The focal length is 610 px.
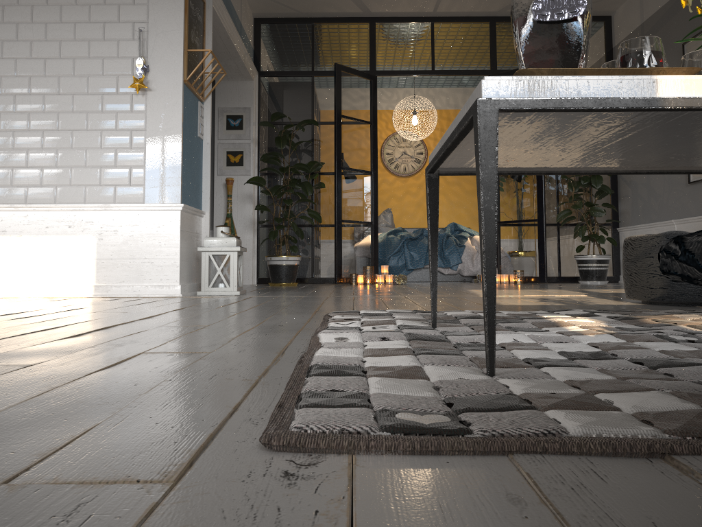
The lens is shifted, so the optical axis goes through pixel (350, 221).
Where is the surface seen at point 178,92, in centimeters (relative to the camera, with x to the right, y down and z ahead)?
(-112, -84, 395)

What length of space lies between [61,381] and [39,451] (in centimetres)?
41

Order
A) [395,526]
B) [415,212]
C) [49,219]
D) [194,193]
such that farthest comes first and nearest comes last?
1. [415,212]
2. [194,193]
3. [49,219]
4. [395,526]

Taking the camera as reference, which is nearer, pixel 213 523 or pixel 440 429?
pixel 213 523

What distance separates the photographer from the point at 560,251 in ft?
21.9

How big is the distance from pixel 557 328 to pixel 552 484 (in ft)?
3.93

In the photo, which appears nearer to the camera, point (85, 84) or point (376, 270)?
point (85, 84)

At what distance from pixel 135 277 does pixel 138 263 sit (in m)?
0.09

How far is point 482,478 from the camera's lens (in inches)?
21.6

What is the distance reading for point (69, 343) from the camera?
5.04 feet

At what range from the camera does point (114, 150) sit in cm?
393

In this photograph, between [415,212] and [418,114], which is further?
[415,212]

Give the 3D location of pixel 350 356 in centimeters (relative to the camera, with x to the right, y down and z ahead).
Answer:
(0, 26, 118)

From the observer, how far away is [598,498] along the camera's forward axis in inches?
19.8

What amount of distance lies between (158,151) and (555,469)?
3.71m

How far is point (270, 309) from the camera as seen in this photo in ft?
8.86

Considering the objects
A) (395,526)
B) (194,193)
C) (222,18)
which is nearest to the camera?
(395,526)

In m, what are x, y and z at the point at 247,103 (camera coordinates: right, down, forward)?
(-1.13, -1.30, 6.65)

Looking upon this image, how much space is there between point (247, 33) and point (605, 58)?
399cm

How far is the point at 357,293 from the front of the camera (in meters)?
4.27

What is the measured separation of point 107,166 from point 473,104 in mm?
3399

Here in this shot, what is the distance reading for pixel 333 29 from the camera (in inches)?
270

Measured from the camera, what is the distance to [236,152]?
6600 mm
